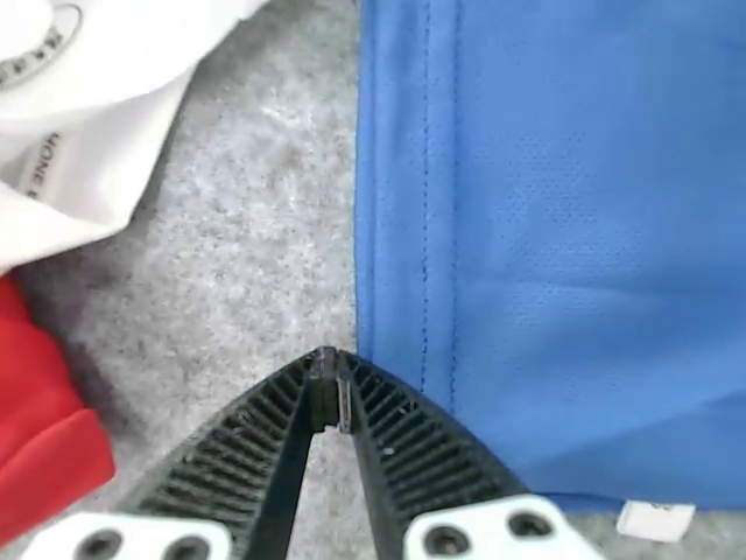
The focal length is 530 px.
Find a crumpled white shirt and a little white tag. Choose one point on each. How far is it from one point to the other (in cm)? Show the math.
Crumpled white shirt: pixel (106, 105), depth ≈ 11.3 cm
Little white tag: pixel (653, 518), depth ≈ 12.8 cm
Gap across the image ≈ 15.6 cm
Depth gap = 12.8 - 11.3 = 1.5 cm
Total distance = √(gap across the image² + depth gap²) = √(15.6² + 1.5²) = 15.7 cm
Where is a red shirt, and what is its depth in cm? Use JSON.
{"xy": [41, 443], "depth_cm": 10.6}
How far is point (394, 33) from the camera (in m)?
0.12
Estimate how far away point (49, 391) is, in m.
0.12
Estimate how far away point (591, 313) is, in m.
0.12
